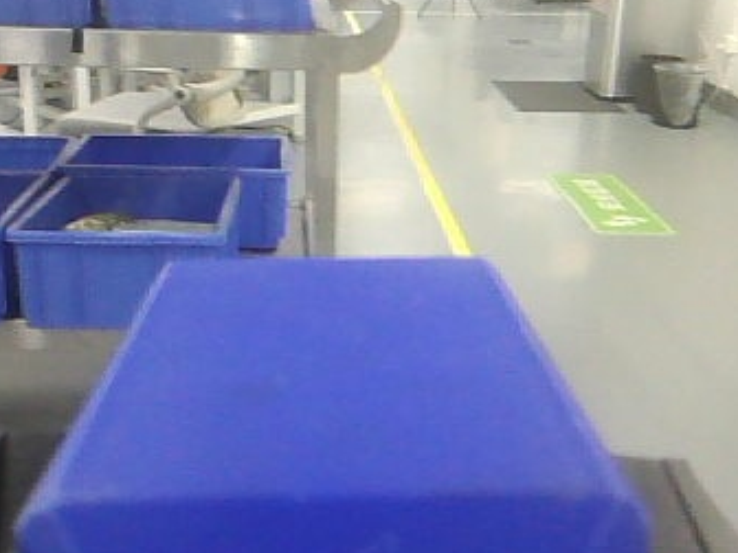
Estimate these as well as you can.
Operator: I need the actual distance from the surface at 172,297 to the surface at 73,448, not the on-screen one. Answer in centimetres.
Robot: approx. 3.2 cm
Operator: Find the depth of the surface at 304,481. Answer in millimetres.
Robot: approx. 74 mm
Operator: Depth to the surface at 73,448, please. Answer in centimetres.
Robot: approx. 7.8 cm
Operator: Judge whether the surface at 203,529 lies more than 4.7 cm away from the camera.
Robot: yep
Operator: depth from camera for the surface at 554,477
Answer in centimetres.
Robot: approx. 7.4 cm
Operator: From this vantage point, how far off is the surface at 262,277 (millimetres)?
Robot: approx. 114 mm
